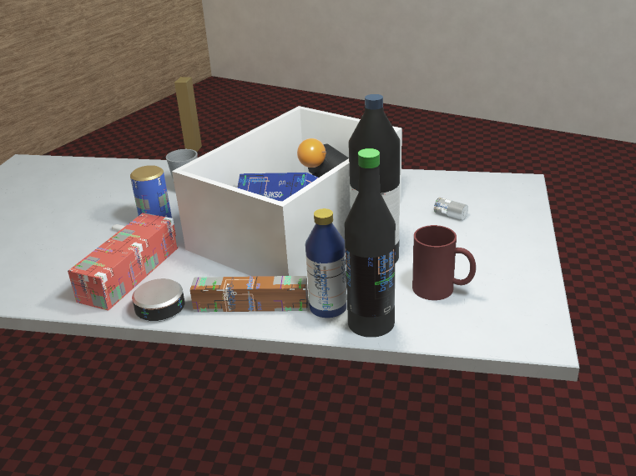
[request] Which is farther from the spot the photo was taken from, the battery located at (x=451, y=208) or the mug located at (x=437, y=263)? Use a full sentence.
[reply] Looking at the battery located at (x=451, y=208) and the mug located at (x=437, y=263), the one further back is the battery.
[request] What's the distance between point (x=248, y=145) and the can located at (x=150, y=191), in metres? Use a full sentence.
[reply] Between point (x=248, y=145) and the can located at (x=150, y=191), the distance is 0.21 m.
[request] Along the viewing direction, how far away is the can located at (x=150, y=191), in metres? Use a full sentence.
[reply] In this image, the depth of the can located at (x=150, y=191) is roughly 1.37 m.
[request] Are the camera and the box located at (x=249, y=293) separated by more than 2.3 m?
[reply] No.
